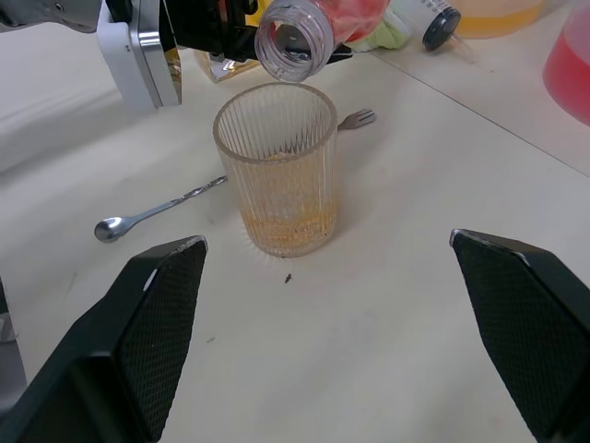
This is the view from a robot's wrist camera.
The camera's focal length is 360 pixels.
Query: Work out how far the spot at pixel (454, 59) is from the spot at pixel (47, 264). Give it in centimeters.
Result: My estimate is 41.3 cm.
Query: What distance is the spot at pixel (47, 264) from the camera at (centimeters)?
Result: Roughly 26.2 cm.
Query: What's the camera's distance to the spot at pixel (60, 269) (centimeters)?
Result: Roughly 25.8 cm from the viewpoint.
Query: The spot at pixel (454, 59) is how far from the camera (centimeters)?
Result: I'd say 37.0 cm.
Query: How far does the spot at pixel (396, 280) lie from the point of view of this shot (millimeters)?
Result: That's 236 mm.
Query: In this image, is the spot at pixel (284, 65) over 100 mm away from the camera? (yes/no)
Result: yes
